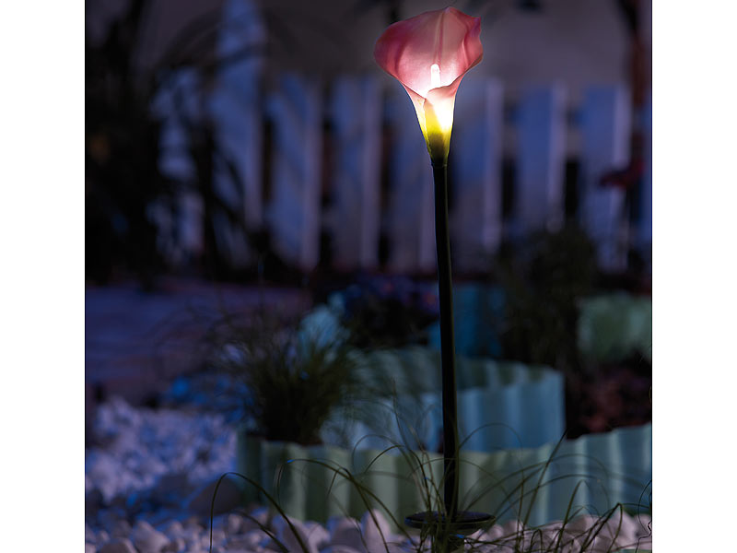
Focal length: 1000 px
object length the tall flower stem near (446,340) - 0.329 metres
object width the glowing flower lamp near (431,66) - 0.090 metres
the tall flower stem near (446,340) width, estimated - 0.013 metres
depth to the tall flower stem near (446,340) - 0.927 metres
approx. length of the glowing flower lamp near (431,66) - 0.140 metres
